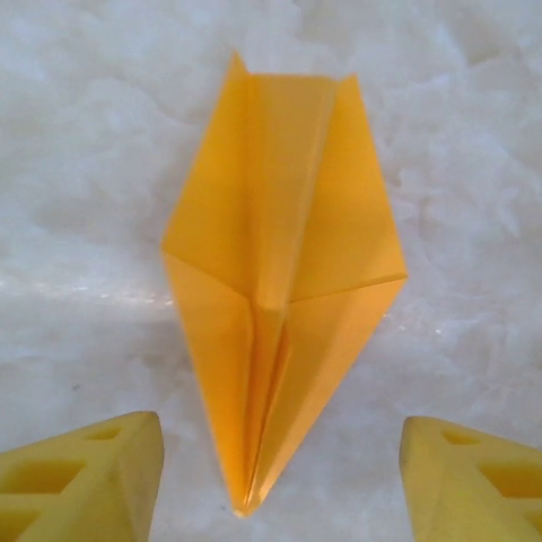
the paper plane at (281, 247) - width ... 3.9 inches
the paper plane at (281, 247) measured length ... 6.5 inches
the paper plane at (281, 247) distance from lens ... 7.4 inches
